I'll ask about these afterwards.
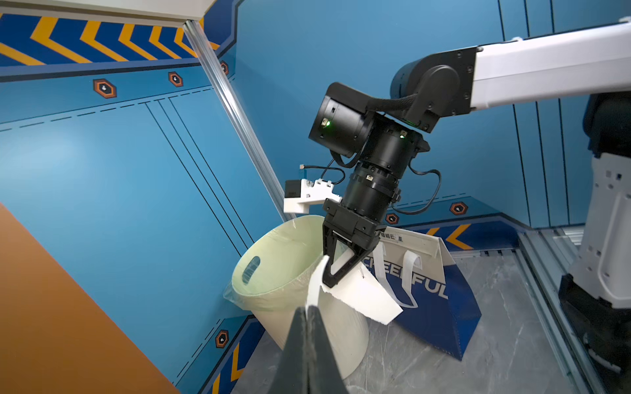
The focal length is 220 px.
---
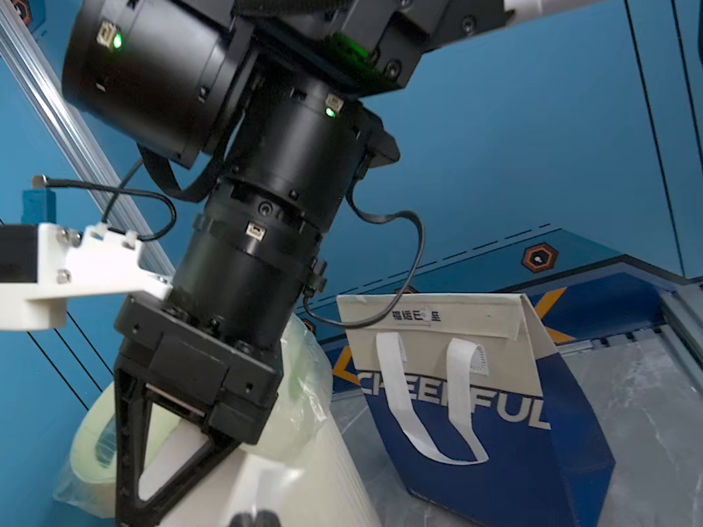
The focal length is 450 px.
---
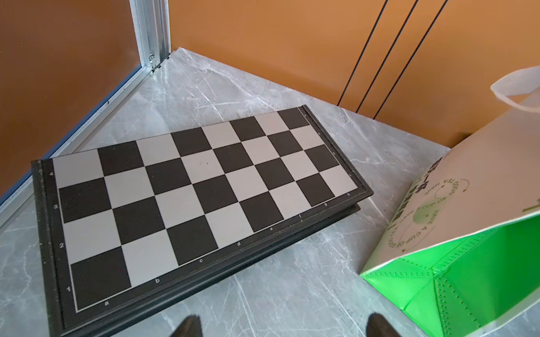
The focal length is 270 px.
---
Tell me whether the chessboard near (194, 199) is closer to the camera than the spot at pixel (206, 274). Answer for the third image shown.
no
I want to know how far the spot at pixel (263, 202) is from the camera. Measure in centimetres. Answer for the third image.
Its depth is about 27.8 cm.
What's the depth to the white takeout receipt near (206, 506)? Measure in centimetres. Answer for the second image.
19.6 cm or so.
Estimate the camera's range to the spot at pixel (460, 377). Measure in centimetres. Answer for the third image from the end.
Somewhere near 42.8 cm.
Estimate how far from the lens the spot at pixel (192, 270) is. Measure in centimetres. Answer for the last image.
I'd estimate 22.6 cm.
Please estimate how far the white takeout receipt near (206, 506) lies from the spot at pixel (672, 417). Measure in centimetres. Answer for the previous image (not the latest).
approx 55.5 cm
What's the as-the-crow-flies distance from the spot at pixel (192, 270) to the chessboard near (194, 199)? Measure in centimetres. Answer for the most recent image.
Estimated: 6.6 cm.
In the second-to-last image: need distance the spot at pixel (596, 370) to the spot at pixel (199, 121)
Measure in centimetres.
I'd say 63.8 cm.
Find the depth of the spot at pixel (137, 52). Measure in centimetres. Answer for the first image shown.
Around 61.6 cm.
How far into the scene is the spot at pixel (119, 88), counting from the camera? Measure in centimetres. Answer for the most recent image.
Somewhere near 44.1 cm.
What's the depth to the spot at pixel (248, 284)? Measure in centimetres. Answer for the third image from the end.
The spot at pixel (248, 284) sits about 56.0 cm away.
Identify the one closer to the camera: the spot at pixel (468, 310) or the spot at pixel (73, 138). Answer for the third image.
The spot at pixel (468, 310), I think.
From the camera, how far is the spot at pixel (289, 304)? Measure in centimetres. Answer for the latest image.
Roughly 25.9 cm.
